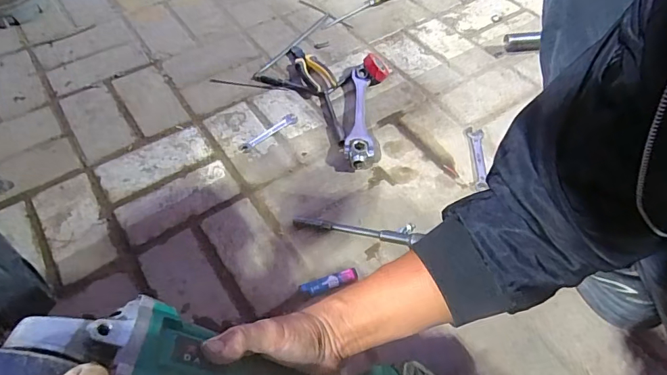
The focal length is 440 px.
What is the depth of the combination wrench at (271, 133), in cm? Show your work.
Edge pixels: (239, 148), (296, 116)
Real size across the view ≈ 11.5 cm
Size in pixels = sqrt((296 - 239)^2 + (148 - 116)^2) = 65 px
Depth = focal length * real size / size in pixels = 440 * 11.5 / 65 = 77.8 cm
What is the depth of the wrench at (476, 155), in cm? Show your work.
Edge pixels: (471, 127), (483, 190)
Real size across the view ≈ 10.9 cm
Size in pixels = sqrt((483 - 471)^2 + (190 - 127)^2) = 64 px
Depth = focal length * real size / size in pixels = 440 * 10.9 / 64 = 74.9 cm
